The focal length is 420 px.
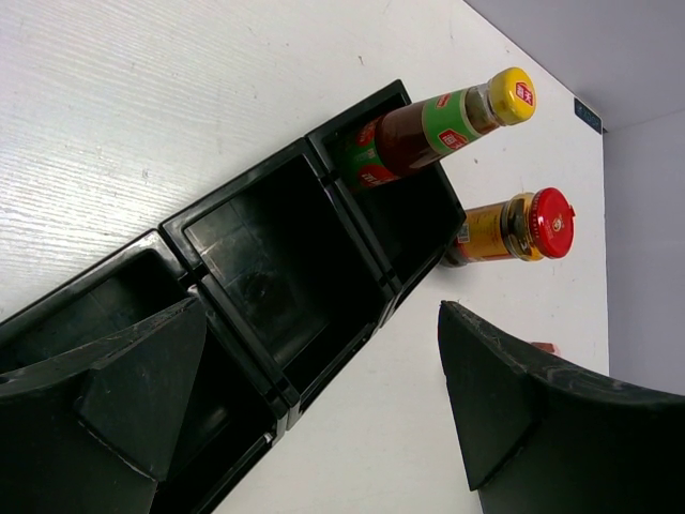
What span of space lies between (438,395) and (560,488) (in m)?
0.42

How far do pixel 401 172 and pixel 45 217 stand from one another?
25.1cm

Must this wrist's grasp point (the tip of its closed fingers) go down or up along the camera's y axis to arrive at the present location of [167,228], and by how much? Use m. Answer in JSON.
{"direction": "up", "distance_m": 0.035}

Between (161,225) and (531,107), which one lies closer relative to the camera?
(161,225)

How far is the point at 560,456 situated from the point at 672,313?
0.84m

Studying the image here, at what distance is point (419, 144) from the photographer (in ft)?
0.99

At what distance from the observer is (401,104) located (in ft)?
1.18

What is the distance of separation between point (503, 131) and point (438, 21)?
0.569 feet

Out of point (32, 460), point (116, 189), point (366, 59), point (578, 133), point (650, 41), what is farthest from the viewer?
point (578, 133)

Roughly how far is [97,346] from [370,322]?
271mm

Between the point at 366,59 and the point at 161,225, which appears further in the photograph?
the point at 366,59

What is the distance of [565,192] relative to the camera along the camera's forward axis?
688 mm

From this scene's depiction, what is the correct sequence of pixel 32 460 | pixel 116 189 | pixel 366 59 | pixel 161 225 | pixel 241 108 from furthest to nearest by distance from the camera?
pixel 366 59
pixel 241 108
pixel 116 189
pixel 161 225
pixel 32 460

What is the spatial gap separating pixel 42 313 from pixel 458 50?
54.7 centimetres

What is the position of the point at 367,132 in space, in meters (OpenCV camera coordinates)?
(0.026, -0.102, 0.332)

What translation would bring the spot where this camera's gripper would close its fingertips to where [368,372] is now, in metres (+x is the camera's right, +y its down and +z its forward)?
(0.039, 0.092, 0.261)

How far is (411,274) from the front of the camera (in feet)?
1.30

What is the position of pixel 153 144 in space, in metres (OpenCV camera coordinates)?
(-0.134, -0.087, 0.310)

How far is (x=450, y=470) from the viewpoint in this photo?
1.530ft

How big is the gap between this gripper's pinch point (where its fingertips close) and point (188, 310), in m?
0.04

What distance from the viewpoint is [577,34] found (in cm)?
60.7

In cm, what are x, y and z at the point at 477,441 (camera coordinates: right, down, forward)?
(3.7, 4.6, 10.6)

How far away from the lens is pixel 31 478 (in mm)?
67

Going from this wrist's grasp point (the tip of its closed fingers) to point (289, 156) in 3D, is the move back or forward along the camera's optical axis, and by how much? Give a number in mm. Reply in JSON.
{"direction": "forward", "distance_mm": 134}

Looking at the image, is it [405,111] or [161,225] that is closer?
[161,225]

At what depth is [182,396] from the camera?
0.13 metres

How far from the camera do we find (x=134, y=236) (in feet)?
0.97
